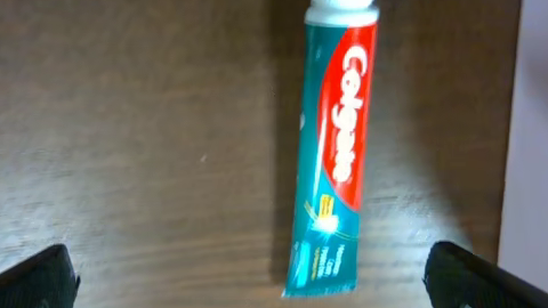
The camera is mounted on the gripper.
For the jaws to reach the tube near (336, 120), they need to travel 27 millimeters right, 23 millimeters up and 39 millimeters forward.
